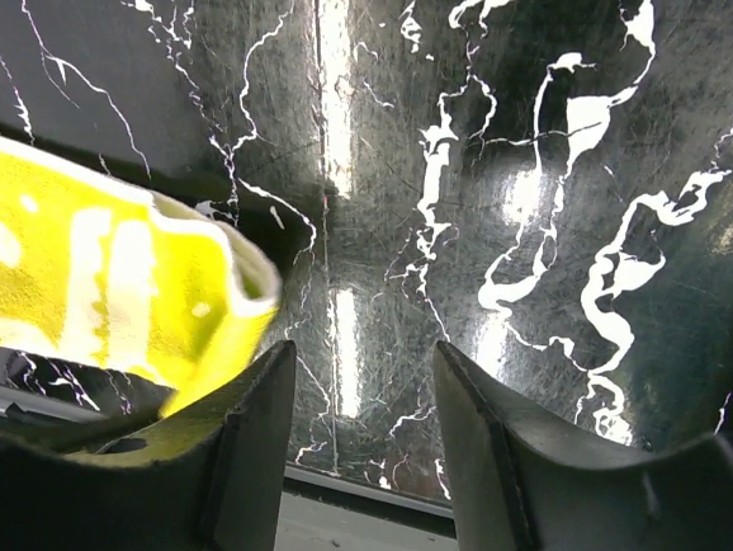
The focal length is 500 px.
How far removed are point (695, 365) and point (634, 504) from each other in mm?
192

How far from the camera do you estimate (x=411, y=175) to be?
184 millimetres

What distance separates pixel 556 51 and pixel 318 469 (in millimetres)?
286

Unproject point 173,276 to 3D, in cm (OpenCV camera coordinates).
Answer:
(-8.9, 0.0, 22.9)

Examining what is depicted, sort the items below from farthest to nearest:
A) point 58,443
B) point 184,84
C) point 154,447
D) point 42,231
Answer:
1. point 42,231
2. point 58,443
3. point 184,84
4. point 154,447

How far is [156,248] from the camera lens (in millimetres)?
221

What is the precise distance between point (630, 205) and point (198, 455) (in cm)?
15.8

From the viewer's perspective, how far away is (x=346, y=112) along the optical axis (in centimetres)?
17.6

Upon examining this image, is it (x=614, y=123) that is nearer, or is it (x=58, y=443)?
(x=614, y=123)

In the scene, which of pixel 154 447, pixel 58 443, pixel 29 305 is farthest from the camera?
pixel 29 305

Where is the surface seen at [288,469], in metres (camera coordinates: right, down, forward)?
(-0.056, 0.138, 0.349)

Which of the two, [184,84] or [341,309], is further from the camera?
[341,309]

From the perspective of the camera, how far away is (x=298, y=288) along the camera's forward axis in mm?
236

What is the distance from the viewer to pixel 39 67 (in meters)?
0.20

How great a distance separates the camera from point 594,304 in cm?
19.5

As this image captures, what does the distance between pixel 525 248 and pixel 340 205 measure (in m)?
0.07

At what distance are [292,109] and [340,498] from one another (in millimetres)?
281

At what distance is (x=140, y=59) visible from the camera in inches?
7.32

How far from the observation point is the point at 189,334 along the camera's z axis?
0.25 m

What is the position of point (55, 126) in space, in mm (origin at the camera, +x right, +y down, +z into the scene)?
(-136, -65, 217)

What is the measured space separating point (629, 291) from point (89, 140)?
23.2 cm

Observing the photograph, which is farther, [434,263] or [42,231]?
[42,231]

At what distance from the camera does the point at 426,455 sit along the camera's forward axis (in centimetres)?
29.0
